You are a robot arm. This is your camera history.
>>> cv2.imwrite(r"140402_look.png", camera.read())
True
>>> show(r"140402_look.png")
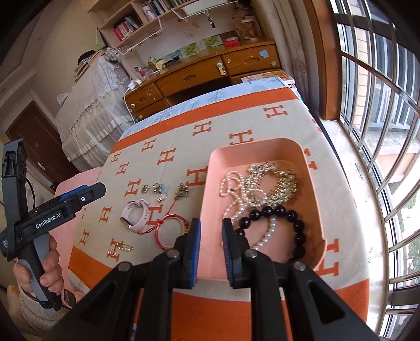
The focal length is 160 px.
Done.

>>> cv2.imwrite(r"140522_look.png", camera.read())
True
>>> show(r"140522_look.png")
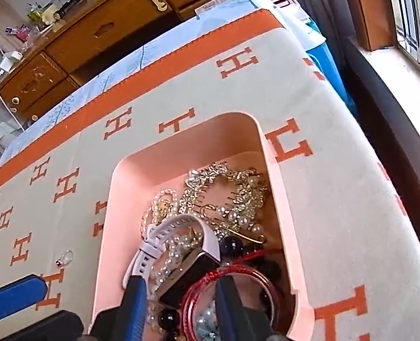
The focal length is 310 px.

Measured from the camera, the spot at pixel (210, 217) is 22.0 cm away.
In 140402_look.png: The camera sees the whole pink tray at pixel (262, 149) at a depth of 22.3 cm.
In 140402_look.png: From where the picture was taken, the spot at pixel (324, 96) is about 57.9 cm away.
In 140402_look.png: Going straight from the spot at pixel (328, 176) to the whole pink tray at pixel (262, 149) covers 10.8 cm.
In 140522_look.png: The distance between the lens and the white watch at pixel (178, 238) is 22.4 cm.
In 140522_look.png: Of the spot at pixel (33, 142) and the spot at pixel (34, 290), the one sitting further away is the spot at pixel (33, 142).
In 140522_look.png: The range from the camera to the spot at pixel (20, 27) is 127.3 cm.
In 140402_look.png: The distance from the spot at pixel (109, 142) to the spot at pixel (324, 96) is 176.6 cm.
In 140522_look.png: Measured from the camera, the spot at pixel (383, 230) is 16.7 cm away.
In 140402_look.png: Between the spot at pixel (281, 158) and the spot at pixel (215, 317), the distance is 23.9 cm.
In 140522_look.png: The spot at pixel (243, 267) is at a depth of 17.2 cm.
